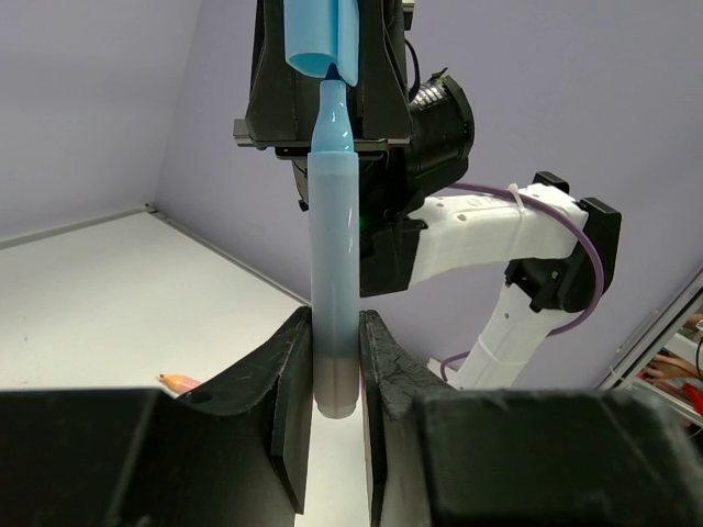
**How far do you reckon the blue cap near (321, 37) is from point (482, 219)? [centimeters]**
roughly 26.8 cm

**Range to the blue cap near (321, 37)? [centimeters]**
Close to 10.8 cm.

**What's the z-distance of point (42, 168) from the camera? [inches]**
The depth is 27.8 in.

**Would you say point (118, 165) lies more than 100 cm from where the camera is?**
no

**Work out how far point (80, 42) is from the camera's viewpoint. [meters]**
0.653 m from the camera.

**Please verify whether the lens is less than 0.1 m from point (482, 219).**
no

